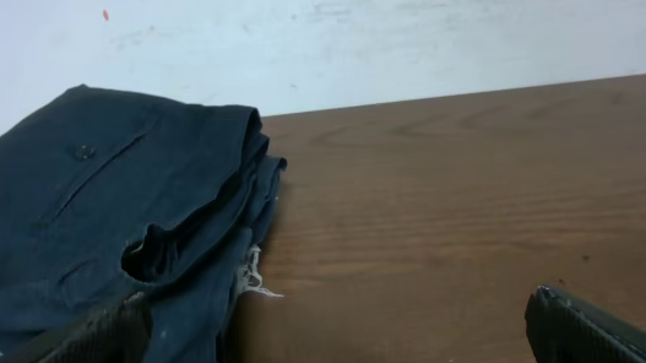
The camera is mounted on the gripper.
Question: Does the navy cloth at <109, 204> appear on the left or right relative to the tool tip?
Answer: Aligning the TCP with the navy cloth requires a shift to the left.

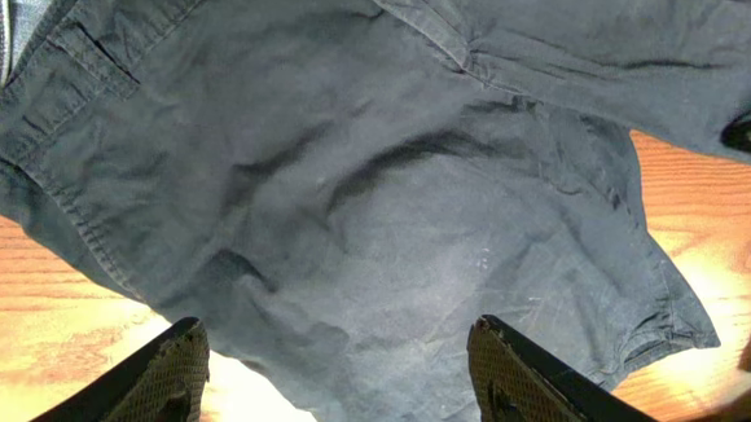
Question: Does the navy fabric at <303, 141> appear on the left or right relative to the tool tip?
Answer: Aligning the TCP with the navy fabric at <303, 141> requires a shift to the left.

